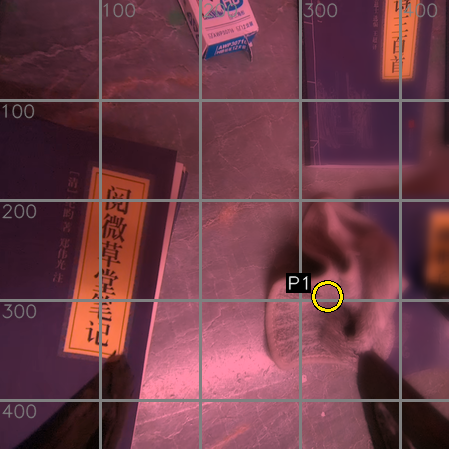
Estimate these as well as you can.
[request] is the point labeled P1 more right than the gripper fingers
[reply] Yes
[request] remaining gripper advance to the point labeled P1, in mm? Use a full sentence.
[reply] The forward distance from the fingertips along the gripper's pointing direction to the point labeled P1 is 117 mm.
